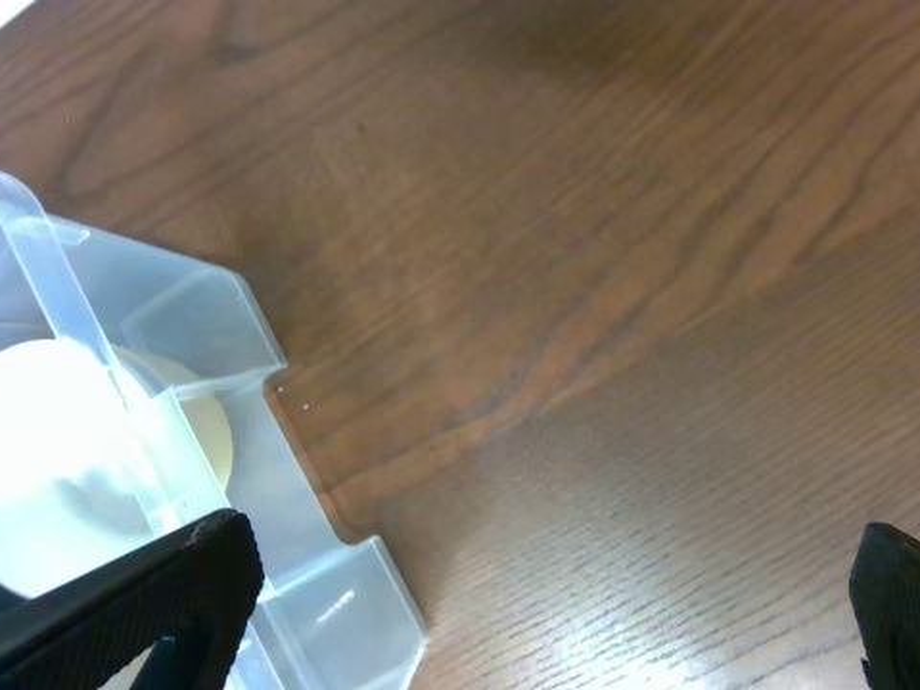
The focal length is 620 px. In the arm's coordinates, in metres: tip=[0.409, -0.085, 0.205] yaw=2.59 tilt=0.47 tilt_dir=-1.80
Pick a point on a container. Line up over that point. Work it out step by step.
Container: at (43, 278)
Where the gripper would land: (617, 418)
Error right in the picture ≈ -0.186 m
Error up in the picture ≈ 0.057 m
Picture right, in the arm's axes = (cos(yaw), sin(yaw)) = (cos(2.59), sin(2.59)) = (-0.852, 0.524)
Picture up, in the arm's axes = (-sin(yaw), cos(yaw)) = (-0.524, -0.852)
Move = error right × picture right + error up × picture up = -0.186 × (-0.852, 0.524) + 0.057 × (-0.524, -0.852) = (0.129, -0.146) m
Target = tip + move = (0.409, -0.085) + (0.129, -0.146) = (0.538, -0.231) m
Distance to move = √(0.129² + (-0.146)²) = 0.195 m
Lined up before the move (within 0.02 m)? 0.195 ≥ 0.02, so no
